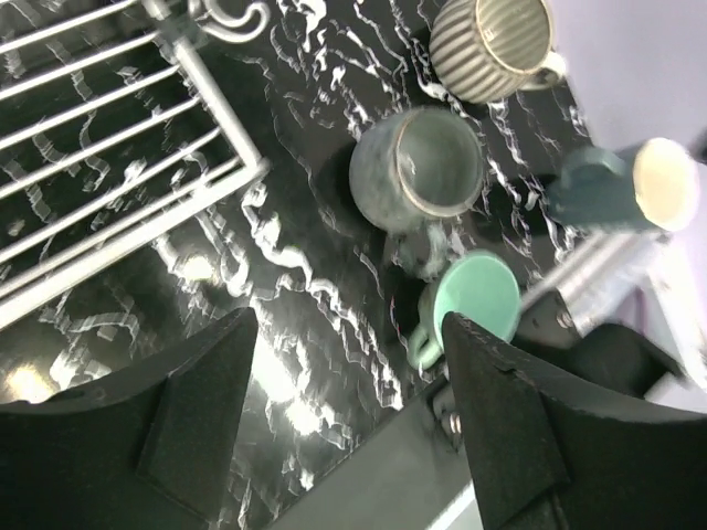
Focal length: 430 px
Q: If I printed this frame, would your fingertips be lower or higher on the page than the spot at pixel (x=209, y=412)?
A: higher
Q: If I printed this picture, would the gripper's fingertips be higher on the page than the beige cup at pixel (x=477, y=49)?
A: no
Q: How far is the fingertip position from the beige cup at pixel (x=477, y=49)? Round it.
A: 12in
